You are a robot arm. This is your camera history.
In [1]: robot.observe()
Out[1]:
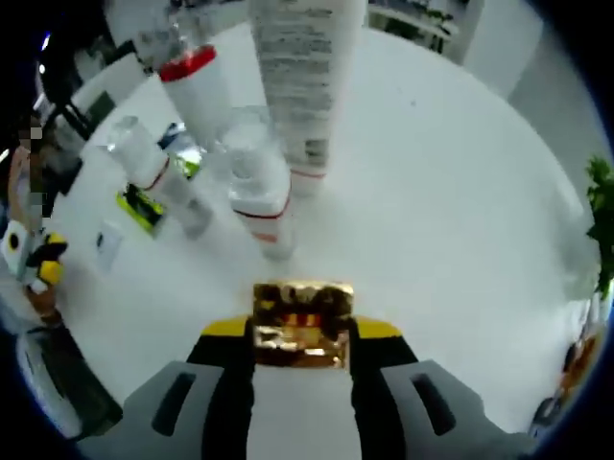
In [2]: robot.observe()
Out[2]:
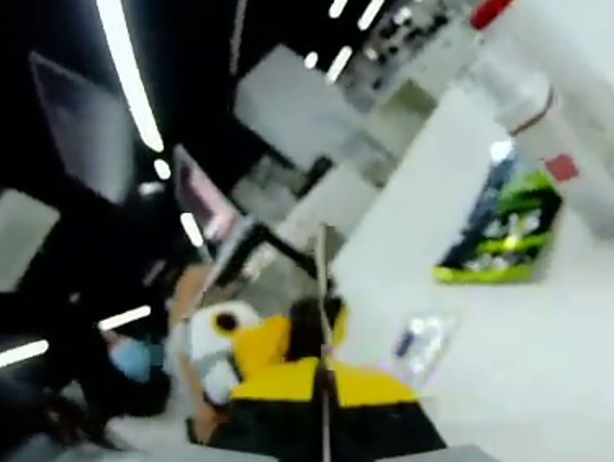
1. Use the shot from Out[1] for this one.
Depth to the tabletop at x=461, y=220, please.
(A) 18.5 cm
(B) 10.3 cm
A
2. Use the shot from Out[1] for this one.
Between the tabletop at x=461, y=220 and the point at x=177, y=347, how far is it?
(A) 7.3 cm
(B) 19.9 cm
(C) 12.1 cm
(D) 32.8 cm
D
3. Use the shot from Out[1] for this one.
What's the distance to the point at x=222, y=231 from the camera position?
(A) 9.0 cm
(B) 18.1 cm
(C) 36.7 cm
B
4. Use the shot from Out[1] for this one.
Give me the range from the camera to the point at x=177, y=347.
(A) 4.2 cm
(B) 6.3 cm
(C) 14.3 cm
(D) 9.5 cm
C
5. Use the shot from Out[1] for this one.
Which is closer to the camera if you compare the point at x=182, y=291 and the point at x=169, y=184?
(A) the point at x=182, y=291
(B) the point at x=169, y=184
B
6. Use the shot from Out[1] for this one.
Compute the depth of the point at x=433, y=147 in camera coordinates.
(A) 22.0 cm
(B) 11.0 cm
A
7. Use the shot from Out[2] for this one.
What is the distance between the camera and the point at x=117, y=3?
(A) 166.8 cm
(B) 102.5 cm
A
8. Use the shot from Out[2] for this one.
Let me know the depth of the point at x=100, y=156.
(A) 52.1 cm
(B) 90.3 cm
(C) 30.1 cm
B
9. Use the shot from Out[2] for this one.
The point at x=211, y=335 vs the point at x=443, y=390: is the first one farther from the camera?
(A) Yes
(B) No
A
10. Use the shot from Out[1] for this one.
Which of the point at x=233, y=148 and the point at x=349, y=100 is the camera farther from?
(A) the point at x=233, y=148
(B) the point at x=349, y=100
B
